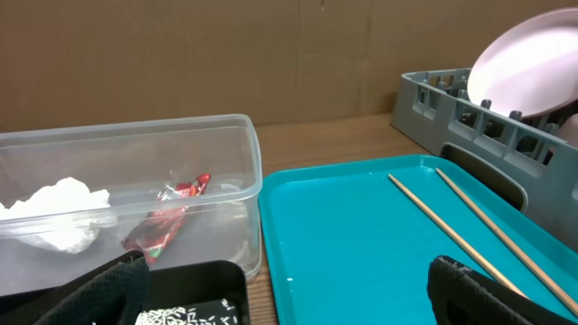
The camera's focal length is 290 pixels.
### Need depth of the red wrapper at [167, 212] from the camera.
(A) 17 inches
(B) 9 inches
(B) 9 inches

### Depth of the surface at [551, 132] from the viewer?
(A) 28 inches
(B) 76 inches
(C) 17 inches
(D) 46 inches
(C) 17 inches

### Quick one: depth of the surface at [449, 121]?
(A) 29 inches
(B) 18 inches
(B) 18 inches

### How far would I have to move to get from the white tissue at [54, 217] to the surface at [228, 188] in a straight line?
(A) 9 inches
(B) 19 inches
(A) 9 inches

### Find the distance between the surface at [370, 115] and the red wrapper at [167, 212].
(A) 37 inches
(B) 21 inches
(B) 21 inches

